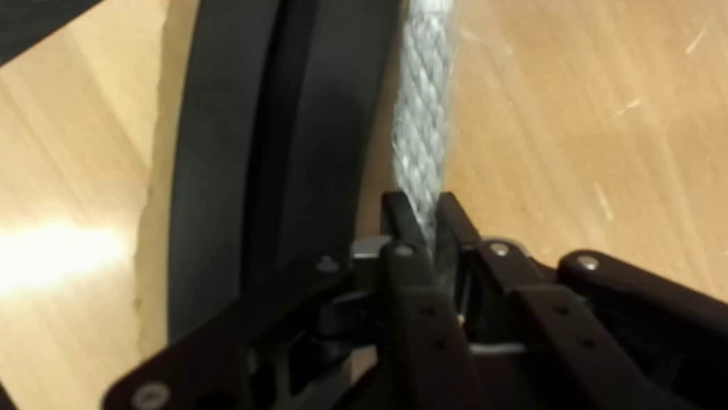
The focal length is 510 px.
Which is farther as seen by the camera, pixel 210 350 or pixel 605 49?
pixel 605 49

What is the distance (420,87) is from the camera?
158 mm

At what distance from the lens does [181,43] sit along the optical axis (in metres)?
0.232

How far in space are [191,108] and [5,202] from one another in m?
0.140

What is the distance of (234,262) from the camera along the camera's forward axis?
177mm

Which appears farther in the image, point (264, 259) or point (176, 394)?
point (264, 259)

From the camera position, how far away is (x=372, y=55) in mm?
182

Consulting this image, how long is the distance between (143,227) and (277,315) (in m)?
0.158

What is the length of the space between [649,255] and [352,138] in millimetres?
153

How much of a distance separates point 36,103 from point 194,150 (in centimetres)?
12.1

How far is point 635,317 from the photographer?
0.389 feet

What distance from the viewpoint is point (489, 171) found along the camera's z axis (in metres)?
0.236

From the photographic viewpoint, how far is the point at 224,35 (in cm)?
17.1

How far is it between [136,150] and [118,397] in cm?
18.1

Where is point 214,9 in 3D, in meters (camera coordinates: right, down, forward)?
(-0.051, -0.066, 0.171)

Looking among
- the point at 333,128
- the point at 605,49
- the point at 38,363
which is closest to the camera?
the point at 333,128

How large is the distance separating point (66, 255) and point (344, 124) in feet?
0.533

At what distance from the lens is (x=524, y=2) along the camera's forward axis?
0.228 meters

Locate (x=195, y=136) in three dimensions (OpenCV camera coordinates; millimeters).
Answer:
(-58, -24, 173)

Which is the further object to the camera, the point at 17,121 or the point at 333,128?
the point at 17,121

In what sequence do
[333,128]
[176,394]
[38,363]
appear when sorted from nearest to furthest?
1. [176,394]
2. [333,128]
3. [38,363]

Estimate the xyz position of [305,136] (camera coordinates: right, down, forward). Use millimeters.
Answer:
(-21, -24, 181)

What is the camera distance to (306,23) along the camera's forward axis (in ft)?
0.598
